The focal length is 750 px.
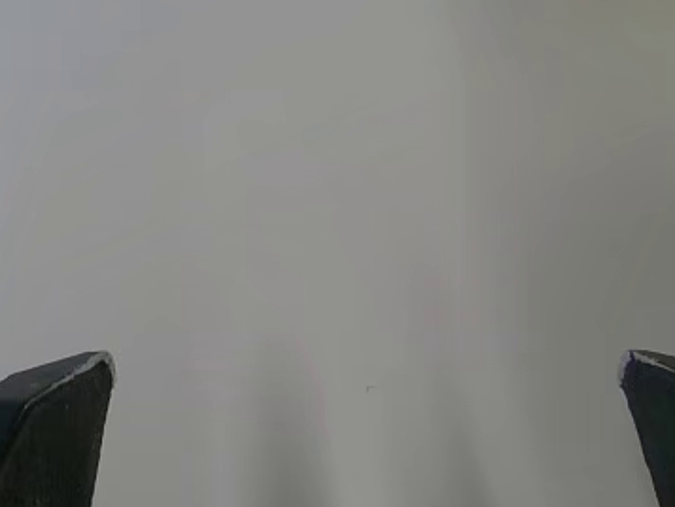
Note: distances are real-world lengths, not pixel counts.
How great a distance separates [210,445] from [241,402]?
0.012m

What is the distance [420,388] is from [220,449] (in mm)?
48

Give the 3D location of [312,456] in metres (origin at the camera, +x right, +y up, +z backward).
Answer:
(-0.005, -0.045, -0.164)

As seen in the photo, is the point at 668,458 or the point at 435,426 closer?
the point at 668,458

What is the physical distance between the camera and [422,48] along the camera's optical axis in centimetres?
21.2

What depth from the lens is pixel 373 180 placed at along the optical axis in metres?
0.195

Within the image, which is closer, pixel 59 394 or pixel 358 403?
pixel 59 394

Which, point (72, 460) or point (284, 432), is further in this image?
point (284, 432)

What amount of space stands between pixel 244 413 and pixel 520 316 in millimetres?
67

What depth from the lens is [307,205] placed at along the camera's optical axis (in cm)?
19.6

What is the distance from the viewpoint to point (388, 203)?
0.191 metres

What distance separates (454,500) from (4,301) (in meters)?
0.131

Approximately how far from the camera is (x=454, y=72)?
0.675 ft

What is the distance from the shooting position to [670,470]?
91 millimetres

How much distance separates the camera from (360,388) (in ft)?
0.555

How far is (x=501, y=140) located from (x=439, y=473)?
86mm

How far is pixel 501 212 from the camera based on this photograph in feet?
0.600

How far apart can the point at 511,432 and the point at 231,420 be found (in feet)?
0.207

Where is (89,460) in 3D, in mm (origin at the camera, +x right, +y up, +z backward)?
(-31, -26, -89)

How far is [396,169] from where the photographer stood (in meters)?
0.195

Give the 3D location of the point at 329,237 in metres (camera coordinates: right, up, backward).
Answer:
(-0.002, 0.004, -0.190)
